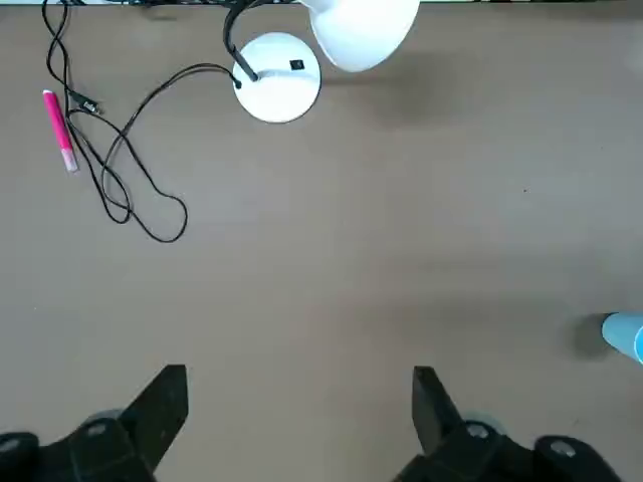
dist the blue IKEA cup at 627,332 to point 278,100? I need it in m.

0.643 meters

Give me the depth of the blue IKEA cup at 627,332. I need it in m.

0.582 meters

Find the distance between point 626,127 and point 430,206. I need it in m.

0.338 meters

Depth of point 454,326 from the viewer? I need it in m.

0.645 meters

